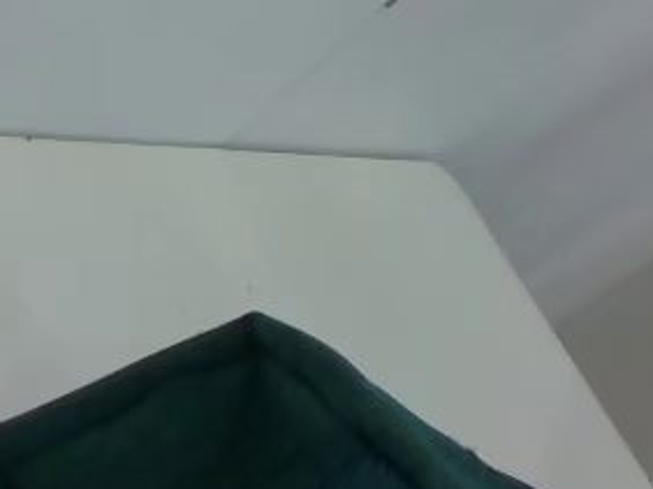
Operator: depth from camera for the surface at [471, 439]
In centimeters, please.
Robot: That's 67.6 cm.
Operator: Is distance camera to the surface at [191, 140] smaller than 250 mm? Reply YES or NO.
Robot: NO
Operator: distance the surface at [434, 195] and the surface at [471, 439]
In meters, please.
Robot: I'd say 0.174 m.
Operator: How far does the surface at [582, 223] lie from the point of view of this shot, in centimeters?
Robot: Close to 120.5 cm.
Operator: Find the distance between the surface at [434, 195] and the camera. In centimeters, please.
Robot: Roughly 80.3 cm from the viewpoint.
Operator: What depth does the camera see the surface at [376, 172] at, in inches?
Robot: It's about 30.0 in away.
